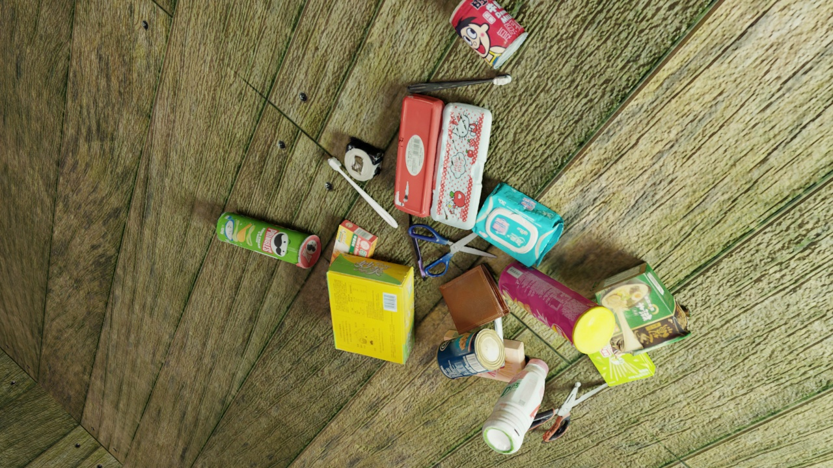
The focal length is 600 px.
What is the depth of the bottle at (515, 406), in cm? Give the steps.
Opposite edges: (541, 359), (495, 451)
Physical size ≈ 18.0 cm
Size in the image = √((541 - 495)² + (451 - 359)²) = 103 px
Distance = focal length · physical size / size in the image = 600 · 18.0 / 103 = 104.9 cm
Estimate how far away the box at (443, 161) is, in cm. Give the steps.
Opposite edges: (454, 102), (434, 220)
Physical size ≈ 19.4 cm
Size in the image = √((454 - 434)² + (220 - 102)²) = 120 px
Distance = focal length · physical size / size in the image = 600 · 19.4 / 120 = 97.0 cm
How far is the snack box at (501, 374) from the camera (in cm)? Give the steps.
Opposite edges: (443, 338), (524, 351)
Physical size ≈ 15.7 cm
Size in the image = √((524 - 443)² + (351 - 338)²) = 82 px
Distance = focal length · physical size / size in the image = 600 · 15.7 / 82 = 114.9 cm
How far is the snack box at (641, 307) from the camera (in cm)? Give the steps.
Opposite edges: (627, 269), (659, 346)
Physical size ≈ 12.5 cm
Size in the image = √((659 - 627)² + (346 - 269)²) = 83 px
Distance = focal length · physical size / size in the image = 600 · 12.5 / 83 = 90.4 cm
